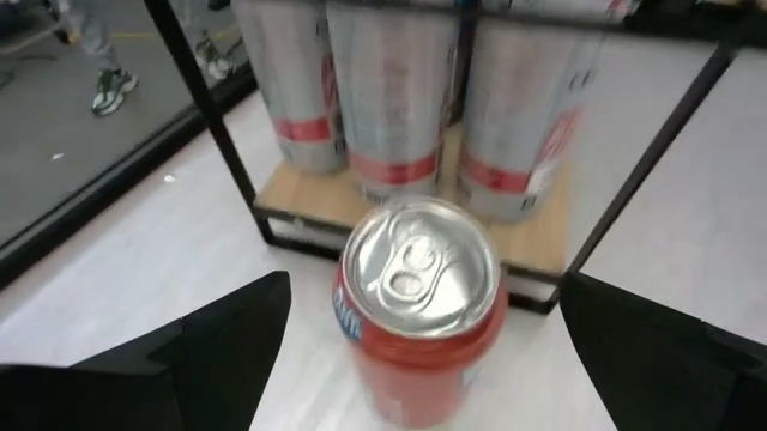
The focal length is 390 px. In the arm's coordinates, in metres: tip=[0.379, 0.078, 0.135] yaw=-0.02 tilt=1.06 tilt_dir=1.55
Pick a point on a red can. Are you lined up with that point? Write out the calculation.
Red can: pixel (418, 313)
Where the gripper would land if lowered straight down: (420, 310)
Gap right in the picture ≈ 0.000 m
Gap up in the picture ≈ -0.001 m
Picture right, in the arm's axes = (cos(yaw), sin(yaw)) = (cos(-0.02), sin(-0.02)) = (1.000, -0.020)
Picture up, in the arm's axes = (-sin(yaw), cos(yaw)) = (0.020, 1.000)
Move = gap right × picture right + gap up × picture up = 0.000 × (1.000, -0.020) + (-0.001) × (0.020, 1.000) = (0.000, -0.001) m
New position = tip + move = (0.379, 0.078) + (0.000, -0.001) = (0.379, 0.077) m
Length of the move = √(0.000² + (-0.001)²) = 0.001 m
Lined up (within 0.02 m)? 0.001 < 0.02, so yes
